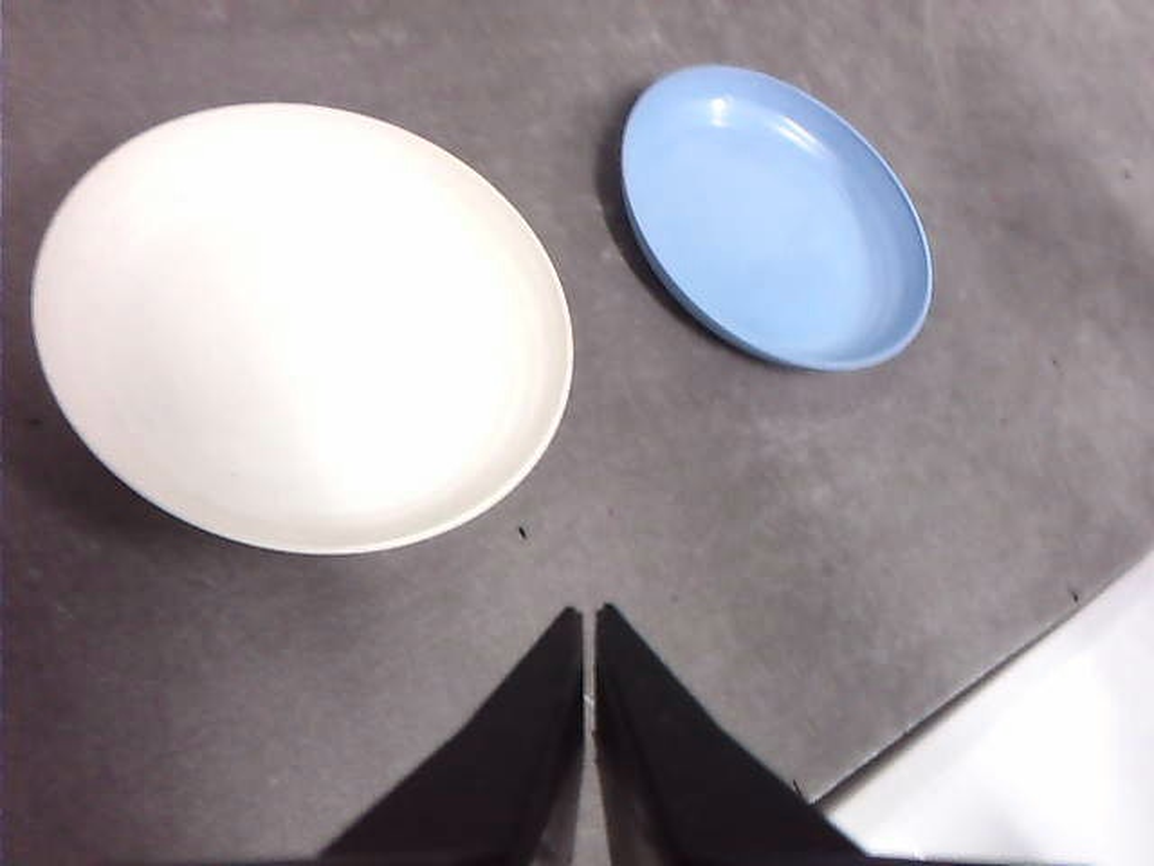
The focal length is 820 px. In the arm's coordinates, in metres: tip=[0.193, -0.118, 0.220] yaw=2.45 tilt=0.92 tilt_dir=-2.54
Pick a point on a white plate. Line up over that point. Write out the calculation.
White plate: pixel (302, 325)
Spot straight below the gripper: (400, 786)
Offset right in the picture ≈ -0.063 m
Offset up in the picture ≈ 0.173 m
Picture right, in the arm's axes = (cos(yaw), sin(yaw)) = (cos(2.45), sin(2.45)) = (-0.770, 0.638)
Picture up, in the arm's axes = (-sin(yaw), cos(yaw)) = (-0.638, -0.770)
Move = offset right * picture right + offset up * picture up = -0.063 * (-0.770, 0.638) + 0.173 * (-0.638, -0.770) = (-0.062, -0.173) m
Goal = tip + move = (0.193, -0.118) + (-0.062, -0.173) = (0.131, -0.291) m
Length of the move = sqrt((-0.062)^2 + (-0.173)^2) = 0.184 m
Lined up before moving (within 0.02 m)? 0.184 >= 0.02, so no
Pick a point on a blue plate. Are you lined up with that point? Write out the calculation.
Blue plate: pixel (779, 226)
Spot straight below the gripper: (400, 786)
Offset right in the picture ≈ 0.181 m
Offset up in the picture ≈ 0.306 m
Picture right, in the arm's axes = (cos(yaw), sin(yaw)) = (cos(2.45), sin(2.45)) = (-0.770, 0.638)
Picture up, in the arm's axes = (-sin(yaw), cos(yaw)) = (-0.638, -0.770)
Move = offset right * picture right + offset up * picture up = 0.181 * (-0.770, 0.638) + 0.306 * (-0.638, -0.770) = (-0.335, -0.120) m
Goal = tip + move = (0.193, -0.118) + (-0.335, -0.120) = (-0.142, -0.238) m
Length of the move = sqrt((-0.335)^2 + (-0.120)^2) = 0.356 m
Lined up (within 0.02 m)? 0.356 >= 0.02, so no
